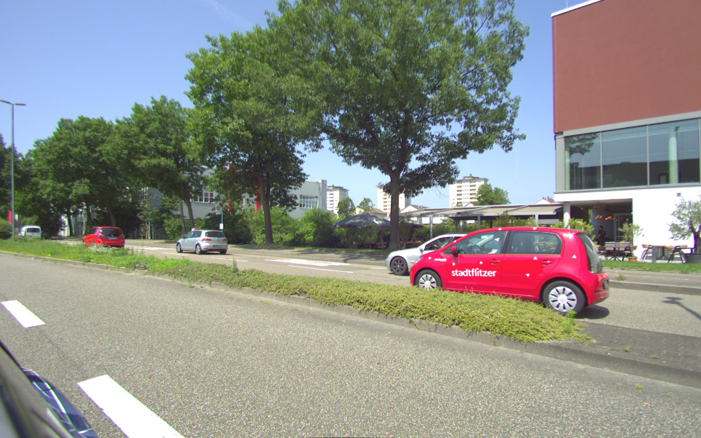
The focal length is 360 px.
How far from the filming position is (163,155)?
34.8 metres

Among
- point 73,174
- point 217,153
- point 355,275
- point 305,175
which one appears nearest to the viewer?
point 355,275

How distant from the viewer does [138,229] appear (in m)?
57.5

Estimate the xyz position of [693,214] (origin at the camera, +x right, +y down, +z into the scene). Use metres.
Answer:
(14.29, -0.15, 14.92)

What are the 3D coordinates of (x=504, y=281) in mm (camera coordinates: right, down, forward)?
(2810, 1085, 6416)

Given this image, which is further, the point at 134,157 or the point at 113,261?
the point at 134,157

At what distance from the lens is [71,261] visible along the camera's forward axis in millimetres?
14764

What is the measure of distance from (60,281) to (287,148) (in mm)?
21177

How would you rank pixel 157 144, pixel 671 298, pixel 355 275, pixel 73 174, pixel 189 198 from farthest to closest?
pixel 73 174
pixel 189 198
pixel 157 144
pixel 355 275
pixel 671 298

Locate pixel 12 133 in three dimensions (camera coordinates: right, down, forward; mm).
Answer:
(-24054, -5937, 26356)

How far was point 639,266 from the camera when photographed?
17.3 feet

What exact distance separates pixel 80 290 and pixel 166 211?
53273mm

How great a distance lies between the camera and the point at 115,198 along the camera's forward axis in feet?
162

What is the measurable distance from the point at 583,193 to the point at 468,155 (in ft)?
26.0

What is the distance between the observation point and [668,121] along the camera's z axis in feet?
60.8

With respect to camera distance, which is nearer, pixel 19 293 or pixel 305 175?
pixel 19 293

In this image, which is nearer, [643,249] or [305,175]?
[643,249]

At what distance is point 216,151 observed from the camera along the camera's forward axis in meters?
26.0

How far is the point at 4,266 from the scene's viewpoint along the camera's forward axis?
47.2 feet

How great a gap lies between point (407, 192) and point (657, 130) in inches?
526

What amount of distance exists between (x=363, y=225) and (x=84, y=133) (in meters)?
42.4

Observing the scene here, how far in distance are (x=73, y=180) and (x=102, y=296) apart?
51870mm

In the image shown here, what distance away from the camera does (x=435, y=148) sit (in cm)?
1877
